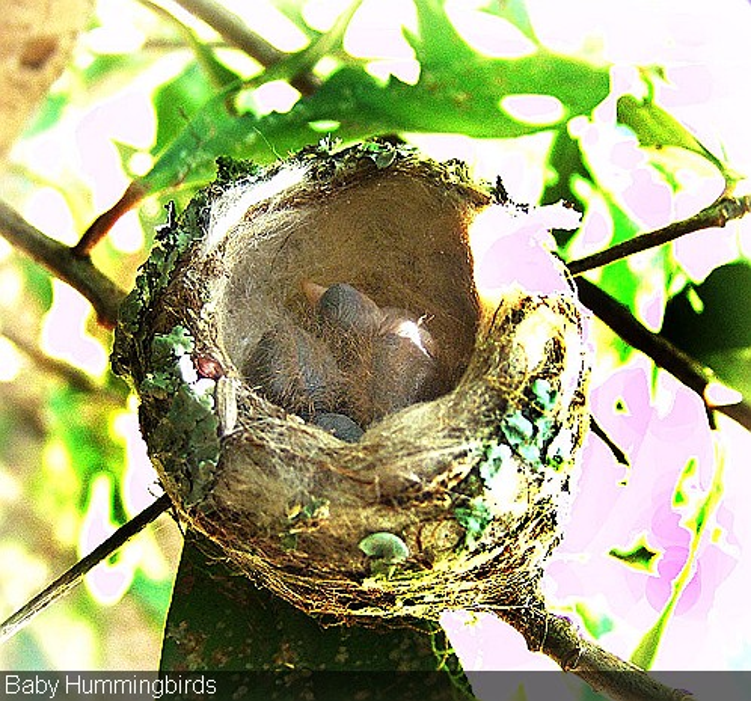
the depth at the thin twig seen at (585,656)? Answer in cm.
14.2 centimetres

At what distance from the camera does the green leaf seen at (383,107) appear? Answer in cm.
16.2 centimetres

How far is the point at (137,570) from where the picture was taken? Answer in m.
0.166 metres

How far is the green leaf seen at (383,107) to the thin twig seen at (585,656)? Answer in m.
0.062 metres

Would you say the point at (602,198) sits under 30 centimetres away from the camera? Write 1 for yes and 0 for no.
1

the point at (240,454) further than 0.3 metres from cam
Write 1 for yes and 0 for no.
0

